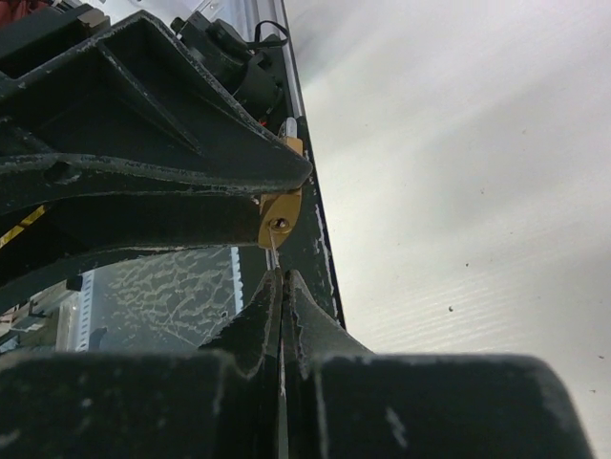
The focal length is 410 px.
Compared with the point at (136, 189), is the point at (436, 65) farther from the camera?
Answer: Yes.
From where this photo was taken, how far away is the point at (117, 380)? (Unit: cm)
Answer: 3.2
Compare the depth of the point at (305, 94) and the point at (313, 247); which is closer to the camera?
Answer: point at (313, 247)
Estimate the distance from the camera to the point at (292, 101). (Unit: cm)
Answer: 48.7
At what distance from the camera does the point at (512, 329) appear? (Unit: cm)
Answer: 28.9
